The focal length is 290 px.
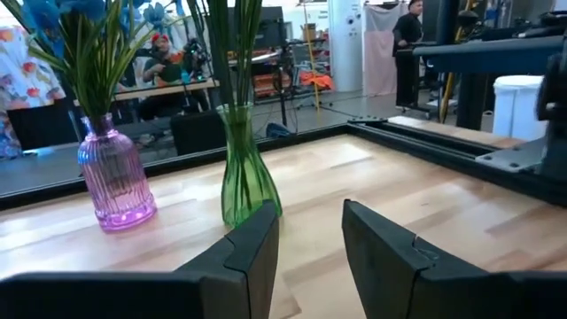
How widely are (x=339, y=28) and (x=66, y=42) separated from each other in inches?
228.29

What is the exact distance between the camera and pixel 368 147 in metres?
0.510

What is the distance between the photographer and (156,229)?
1.049ft

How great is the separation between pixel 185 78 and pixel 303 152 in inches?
110.74

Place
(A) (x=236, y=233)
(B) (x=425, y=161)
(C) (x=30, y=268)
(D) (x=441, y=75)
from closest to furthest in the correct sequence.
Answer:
(A) (x=236, y=233) < (C) (x=30, y=268) < (B) (x=425, y=161) < (D) (x=441, y=75)

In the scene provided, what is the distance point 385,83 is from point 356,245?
585.2 centimetres

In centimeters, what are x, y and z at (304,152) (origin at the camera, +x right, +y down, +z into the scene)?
(3.3, -1.6, 51.5)

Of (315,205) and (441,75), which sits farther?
(441,75)

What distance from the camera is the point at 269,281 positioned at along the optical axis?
0.273ft

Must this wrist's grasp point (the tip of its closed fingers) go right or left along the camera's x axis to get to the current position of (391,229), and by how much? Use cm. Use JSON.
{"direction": "right", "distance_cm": 1.9}

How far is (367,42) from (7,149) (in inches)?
229.04

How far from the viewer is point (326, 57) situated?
5487mm

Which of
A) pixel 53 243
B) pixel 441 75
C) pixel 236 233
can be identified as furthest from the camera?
pixel 441 75

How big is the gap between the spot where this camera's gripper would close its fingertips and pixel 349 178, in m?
0.298

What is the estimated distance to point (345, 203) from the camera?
105mm

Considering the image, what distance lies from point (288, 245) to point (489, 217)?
19.8 centimetres

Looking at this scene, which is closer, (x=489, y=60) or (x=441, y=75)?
(x=489, y=60)

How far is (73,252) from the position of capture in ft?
0.969

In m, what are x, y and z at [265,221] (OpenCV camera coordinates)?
(-0.006, 0.017, 0.085)

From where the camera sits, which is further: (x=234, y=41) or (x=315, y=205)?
(x=315, y=205)

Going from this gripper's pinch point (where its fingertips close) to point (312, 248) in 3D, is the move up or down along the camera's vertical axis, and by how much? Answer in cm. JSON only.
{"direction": "down", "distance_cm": 6.0}

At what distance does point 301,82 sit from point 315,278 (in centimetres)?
478.9

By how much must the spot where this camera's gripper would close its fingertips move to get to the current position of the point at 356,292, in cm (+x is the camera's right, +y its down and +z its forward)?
(4.2, 7.7, 9.9)

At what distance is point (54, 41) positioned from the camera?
0.190m

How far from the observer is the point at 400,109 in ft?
13.946

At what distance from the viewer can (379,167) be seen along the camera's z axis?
0.424 metres

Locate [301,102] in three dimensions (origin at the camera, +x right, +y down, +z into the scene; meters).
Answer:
(0.266, -1.015, 4.888)
